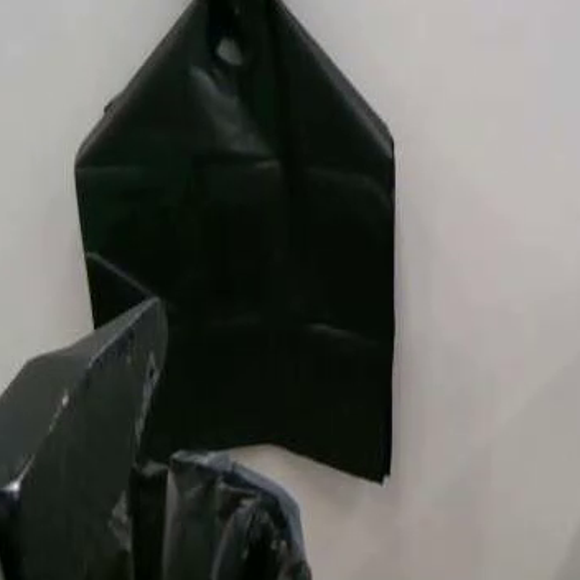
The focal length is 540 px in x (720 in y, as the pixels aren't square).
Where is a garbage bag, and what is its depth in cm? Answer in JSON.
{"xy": [234, 172], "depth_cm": 51.2}
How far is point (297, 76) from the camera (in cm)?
48.3
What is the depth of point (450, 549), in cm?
61.8
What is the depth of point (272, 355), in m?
0.550
